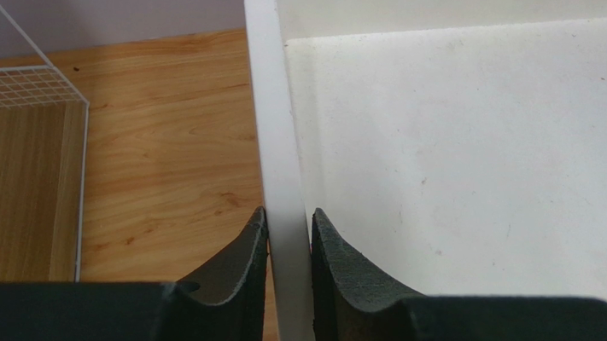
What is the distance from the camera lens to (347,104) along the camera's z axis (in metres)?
0.192

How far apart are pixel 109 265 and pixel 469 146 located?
14.01 inches

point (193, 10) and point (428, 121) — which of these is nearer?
point (428, 121)

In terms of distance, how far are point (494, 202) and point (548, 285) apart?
0.044m

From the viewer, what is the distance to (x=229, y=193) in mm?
411

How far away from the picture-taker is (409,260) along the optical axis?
0.170 meters

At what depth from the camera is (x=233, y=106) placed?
45.2 centimetres

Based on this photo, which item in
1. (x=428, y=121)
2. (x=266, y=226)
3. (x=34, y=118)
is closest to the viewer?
(x=266, y=226)

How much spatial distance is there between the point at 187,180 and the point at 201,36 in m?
0.206

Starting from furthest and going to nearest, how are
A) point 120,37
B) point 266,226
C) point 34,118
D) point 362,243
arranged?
point 120,37, point 34,118, point 362,243, point 266,226

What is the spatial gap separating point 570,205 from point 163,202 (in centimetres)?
36.0

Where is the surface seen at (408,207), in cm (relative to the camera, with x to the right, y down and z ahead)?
(5.0, 1.8, 17.8)

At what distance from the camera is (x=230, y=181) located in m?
0.416

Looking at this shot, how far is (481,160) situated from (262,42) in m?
0.123

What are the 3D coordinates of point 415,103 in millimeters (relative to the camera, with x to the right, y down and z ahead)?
(59, -35, 195)

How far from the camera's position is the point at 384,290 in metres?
0.074

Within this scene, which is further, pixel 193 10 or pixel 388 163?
pixel 193 10

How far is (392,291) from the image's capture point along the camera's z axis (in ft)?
0.242

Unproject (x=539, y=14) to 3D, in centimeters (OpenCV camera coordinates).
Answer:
(13.4, -8.9, 21.1)

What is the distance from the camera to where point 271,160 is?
0.144m

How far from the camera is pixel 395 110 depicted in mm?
193

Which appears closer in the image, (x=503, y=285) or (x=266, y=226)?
(x=266, y=226)

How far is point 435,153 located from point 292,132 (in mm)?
82
